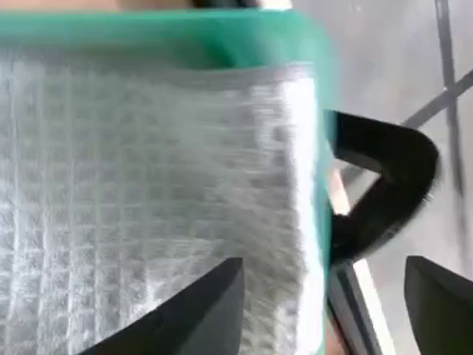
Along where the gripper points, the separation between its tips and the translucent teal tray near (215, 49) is 4 cm.
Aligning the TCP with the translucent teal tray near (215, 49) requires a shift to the left.
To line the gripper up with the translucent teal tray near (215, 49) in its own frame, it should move 3 cm to the left and 6 cm up.
